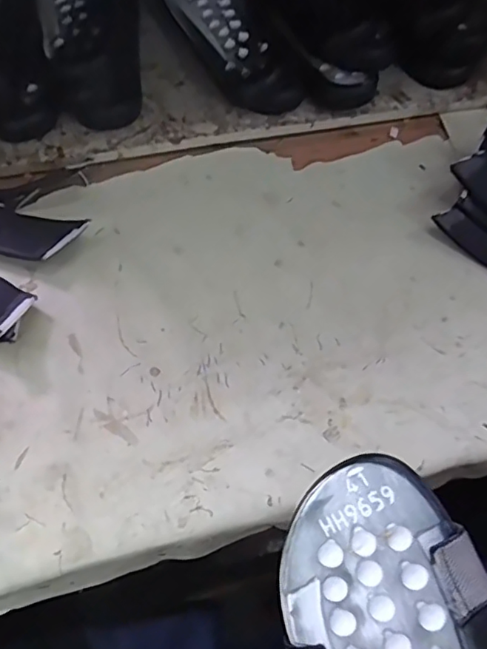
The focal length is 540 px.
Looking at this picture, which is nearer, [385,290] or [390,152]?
[385,290]

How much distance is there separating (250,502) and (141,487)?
77mm

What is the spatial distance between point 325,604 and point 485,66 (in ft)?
1.856

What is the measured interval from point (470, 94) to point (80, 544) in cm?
57.9

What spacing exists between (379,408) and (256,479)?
0.368ft

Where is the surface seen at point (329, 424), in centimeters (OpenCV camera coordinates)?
(6.4, 7.6, 40.3)

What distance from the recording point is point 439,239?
50.4 cm

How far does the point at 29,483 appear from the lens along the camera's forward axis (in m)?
0.353

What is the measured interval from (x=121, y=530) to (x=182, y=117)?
0.395 metres

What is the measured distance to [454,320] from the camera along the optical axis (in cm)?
46.5

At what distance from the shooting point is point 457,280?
48.8cm

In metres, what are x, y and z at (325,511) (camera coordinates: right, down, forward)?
(0.040, 0.094, 0.262)

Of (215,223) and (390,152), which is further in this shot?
(390,152)

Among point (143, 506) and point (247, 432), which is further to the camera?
point (247, 432)

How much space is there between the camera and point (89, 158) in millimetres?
509

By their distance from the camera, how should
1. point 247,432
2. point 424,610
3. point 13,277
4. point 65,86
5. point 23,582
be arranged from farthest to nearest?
1. point 65,86
2. point 13,277
3. point 247,432
4. point 23,582
5. point 424,610

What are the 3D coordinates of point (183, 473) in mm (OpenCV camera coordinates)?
(-43, 107, 372)

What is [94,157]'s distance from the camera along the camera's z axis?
512 millimetres

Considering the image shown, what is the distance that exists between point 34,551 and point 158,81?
18.44 inches

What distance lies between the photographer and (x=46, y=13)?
514 mm

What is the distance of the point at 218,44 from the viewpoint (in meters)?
0.563

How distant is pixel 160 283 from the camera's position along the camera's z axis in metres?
0.458

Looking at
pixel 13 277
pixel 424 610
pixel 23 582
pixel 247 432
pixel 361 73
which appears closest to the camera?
pixel 424 610
